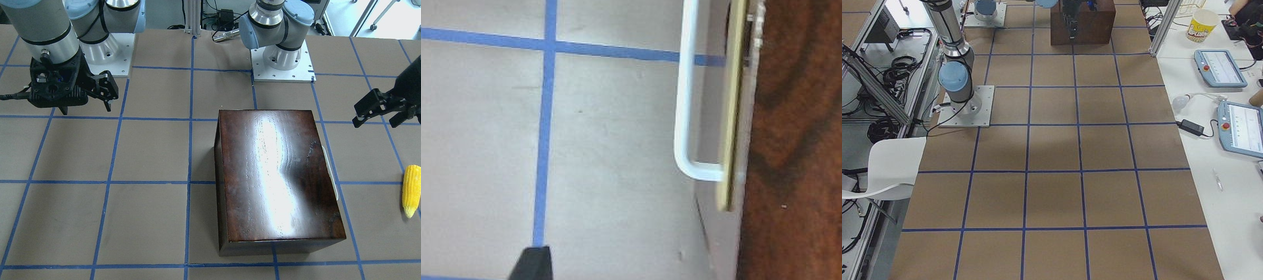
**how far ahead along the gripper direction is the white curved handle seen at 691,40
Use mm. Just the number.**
158

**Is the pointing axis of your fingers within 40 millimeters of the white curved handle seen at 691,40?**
no

